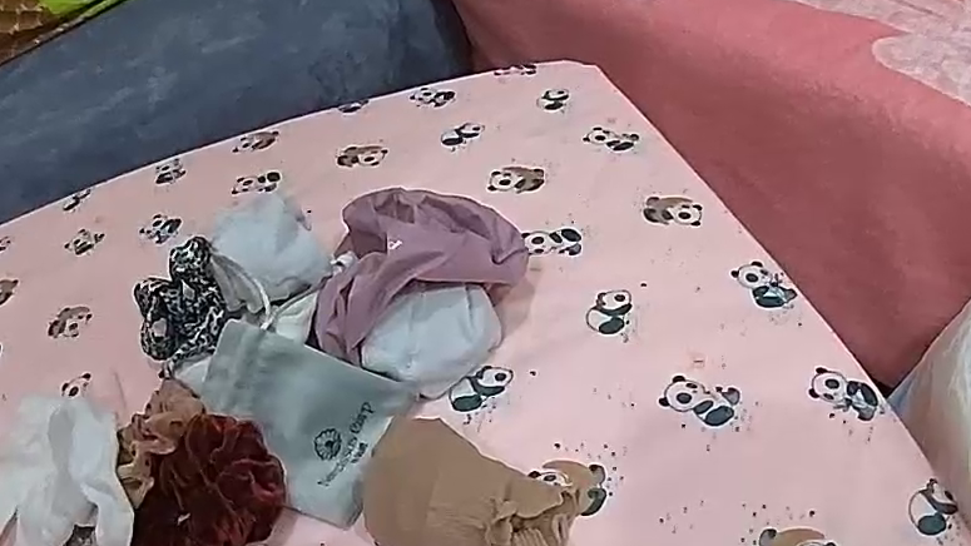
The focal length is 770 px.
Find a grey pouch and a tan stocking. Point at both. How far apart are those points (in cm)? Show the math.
Grey pouch: at (301, 410), depth ≈ 33.6 cm
Tan stocking: at (470, 517), depth ≈ 28.4 cm
Offset across the image ≈ 8.7 cm
Depth offset = 33.6 − 28.4 = 5.2 cm
Distance = √(offset across the image² + depth offset²) = √(8.7² + 5.2²) = 10.1 cm
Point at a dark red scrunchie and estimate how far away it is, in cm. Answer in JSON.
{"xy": [206, 497], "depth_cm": 30.0}
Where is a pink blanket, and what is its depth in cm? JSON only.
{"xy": [939, 70], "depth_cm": 45.4}
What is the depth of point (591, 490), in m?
0.320
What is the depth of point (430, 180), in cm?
48.0
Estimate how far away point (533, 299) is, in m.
0.400
